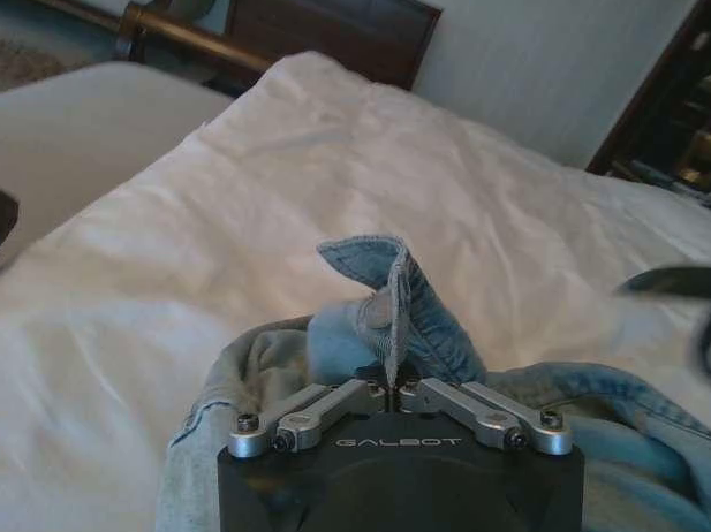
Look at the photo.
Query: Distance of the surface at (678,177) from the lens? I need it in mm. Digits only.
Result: 2171
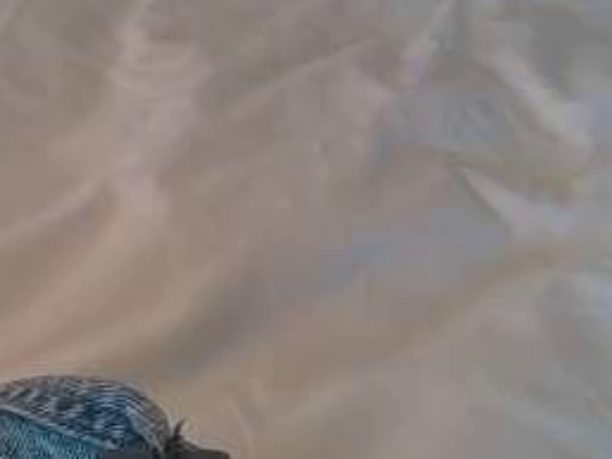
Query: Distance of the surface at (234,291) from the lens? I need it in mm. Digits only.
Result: 437
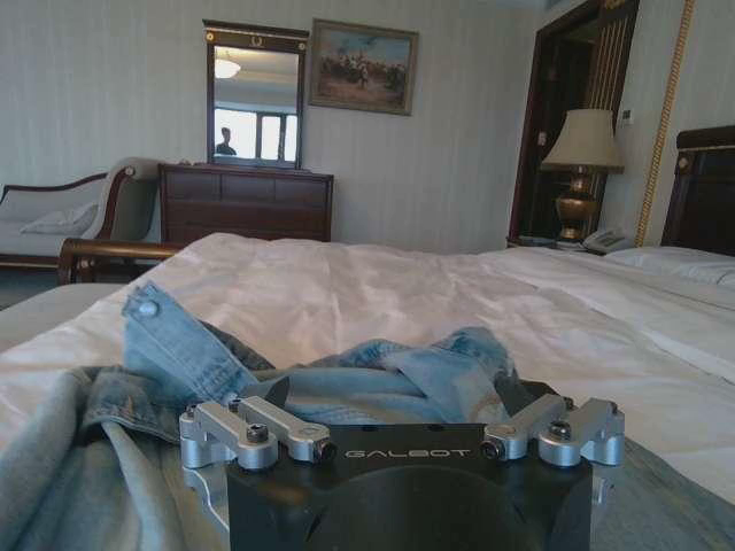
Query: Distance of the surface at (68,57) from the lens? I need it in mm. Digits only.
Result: 3174
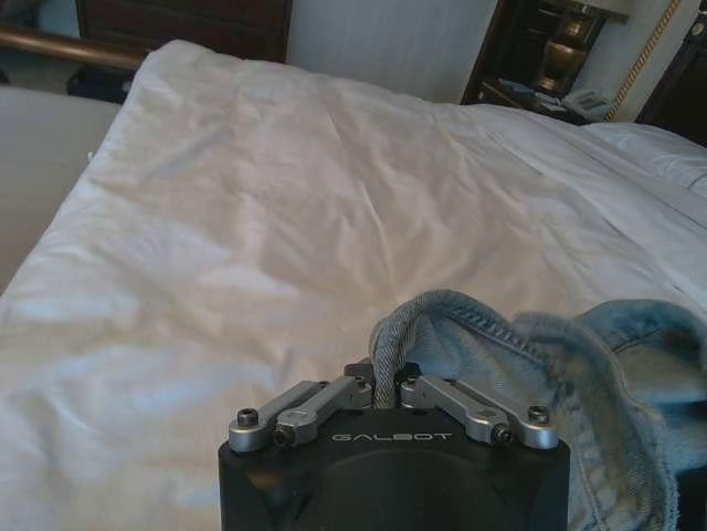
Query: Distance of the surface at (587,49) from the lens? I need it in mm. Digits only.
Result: 2372
